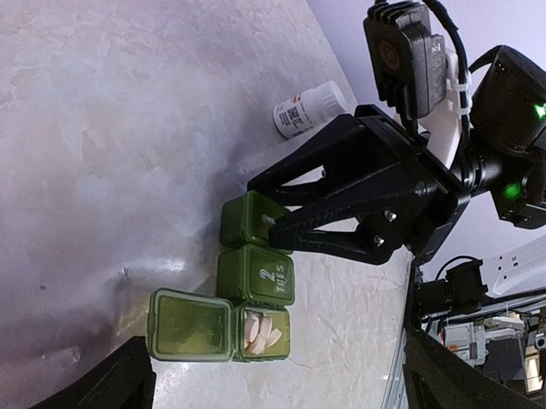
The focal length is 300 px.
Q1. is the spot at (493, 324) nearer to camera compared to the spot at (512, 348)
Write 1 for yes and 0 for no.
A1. 1

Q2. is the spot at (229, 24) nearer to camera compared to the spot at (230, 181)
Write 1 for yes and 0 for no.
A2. 0

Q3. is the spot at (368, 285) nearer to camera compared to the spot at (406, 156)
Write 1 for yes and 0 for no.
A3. 0

